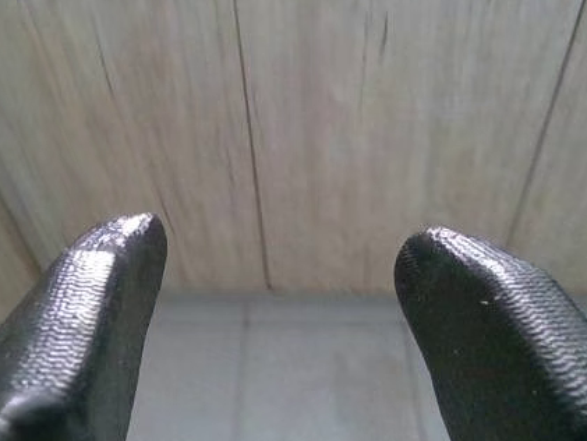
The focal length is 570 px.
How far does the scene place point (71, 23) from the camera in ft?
2.25

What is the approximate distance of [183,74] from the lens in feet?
2.42

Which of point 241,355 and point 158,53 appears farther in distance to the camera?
point 241,355

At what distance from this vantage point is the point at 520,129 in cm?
79.4

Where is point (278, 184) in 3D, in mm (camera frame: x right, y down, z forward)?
(-26, -55, 878)

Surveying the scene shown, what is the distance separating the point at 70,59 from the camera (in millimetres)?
727

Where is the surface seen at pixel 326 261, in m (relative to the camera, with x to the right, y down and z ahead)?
(0.056, 0.072, 1.009)

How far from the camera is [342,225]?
939mm

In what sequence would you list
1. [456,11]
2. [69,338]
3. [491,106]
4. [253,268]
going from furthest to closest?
[253,268]
[491,106]
[456,11]
[69,338]

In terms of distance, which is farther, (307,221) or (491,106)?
(307,221)

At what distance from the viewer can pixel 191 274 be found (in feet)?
3.44

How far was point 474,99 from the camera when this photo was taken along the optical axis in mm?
758

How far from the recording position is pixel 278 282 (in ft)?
3.47

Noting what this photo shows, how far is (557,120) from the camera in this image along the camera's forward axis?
30.78 inches

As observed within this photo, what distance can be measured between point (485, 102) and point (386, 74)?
0.14 m

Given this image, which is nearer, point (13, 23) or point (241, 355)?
point (13, 23)

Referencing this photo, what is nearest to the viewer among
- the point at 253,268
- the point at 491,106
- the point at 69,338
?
the point at 69,338

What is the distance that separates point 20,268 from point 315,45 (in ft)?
2.11

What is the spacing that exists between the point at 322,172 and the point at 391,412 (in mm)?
384

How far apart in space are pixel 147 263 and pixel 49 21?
0.71 meters

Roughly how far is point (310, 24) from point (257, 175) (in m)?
0.26

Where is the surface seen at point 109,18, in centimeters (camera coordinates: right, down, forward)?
(-23.1, -25.2, 68.1)

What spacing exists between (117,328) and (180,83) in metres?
0.72
